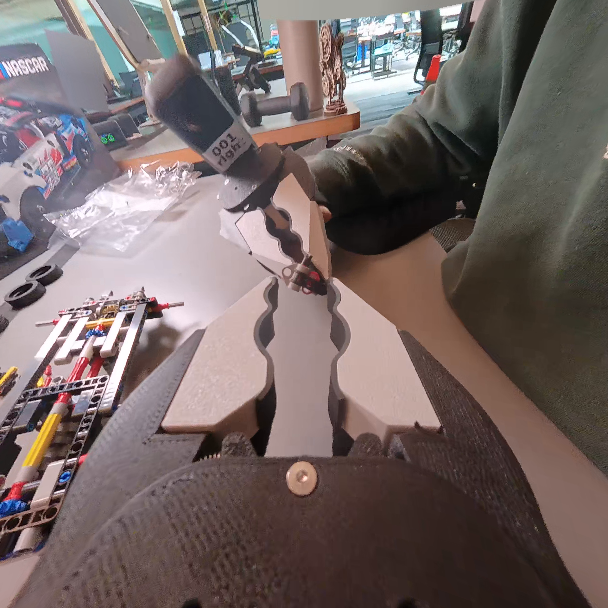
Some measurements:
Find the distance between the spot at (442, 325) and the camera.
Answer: about 228 millimeters
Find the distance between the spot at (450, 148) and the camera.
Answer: about 313 millimeters
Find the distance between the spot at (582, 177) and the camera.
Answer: about 154 millimeters
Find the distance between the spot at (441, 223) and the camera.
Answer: about 335 millimeters
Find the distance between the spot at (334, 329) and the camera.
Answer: about 109 millimeters
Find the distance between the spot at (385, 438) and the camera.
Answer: about 63 millimeters
